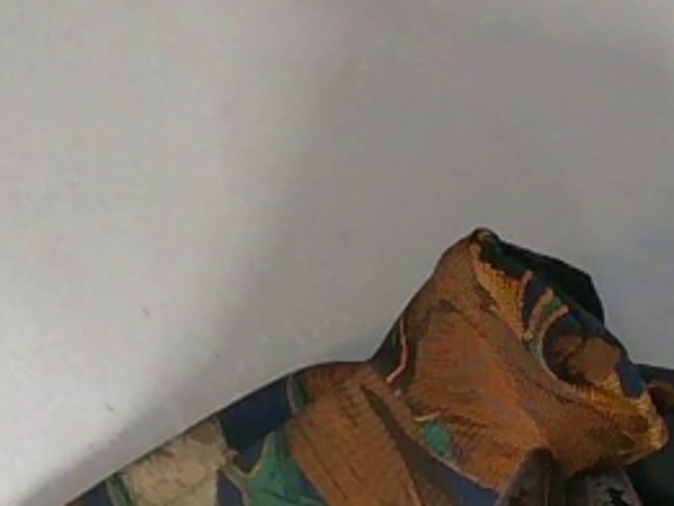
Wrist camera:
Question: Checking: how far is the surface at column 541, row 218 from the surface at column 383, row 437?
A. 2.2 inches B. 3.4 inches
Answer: A.

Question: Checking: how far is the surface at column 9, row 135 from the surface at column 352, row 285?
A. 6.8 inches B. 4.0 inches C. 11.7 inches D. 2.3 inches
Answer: B.

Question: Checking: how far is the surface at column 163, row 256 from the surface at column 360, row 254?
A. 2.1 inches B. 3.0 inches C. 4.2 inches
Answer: A.

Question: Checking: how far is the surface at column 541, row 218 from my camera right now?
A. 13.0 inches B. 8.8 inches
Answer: B.

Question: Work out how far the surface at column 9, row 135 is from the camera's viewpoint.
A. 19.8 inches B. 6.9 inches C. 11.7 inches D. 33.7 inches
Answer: C.

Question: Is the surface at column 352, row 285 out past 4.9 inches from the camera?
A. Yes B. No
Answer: A.

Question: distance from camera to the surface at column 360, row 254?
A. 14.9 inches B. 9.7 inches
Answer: B.

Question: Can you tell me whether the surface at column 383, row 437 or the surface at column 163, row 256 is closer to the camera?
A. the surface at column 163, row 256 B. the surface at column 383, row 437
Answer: B.

